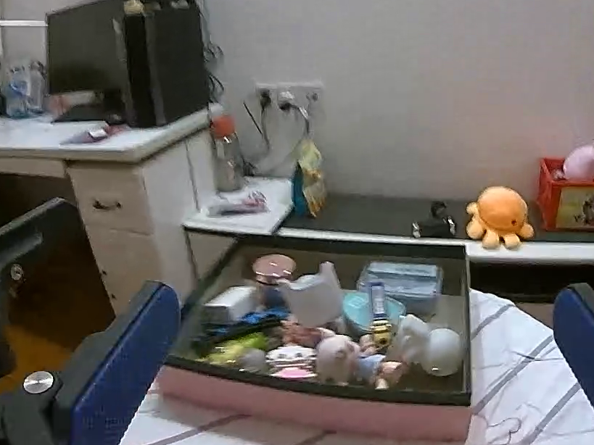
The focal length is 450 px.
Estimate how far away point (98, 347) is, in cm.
8.2
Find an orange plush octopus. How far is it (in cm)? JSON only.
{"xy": [499, 211], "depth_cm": 115.9}
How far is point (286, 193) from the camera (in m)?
1.462
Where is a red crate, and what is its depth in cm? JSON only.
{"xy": [567, 205], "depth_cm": 119.3}
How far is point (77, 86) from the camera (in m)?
1.475
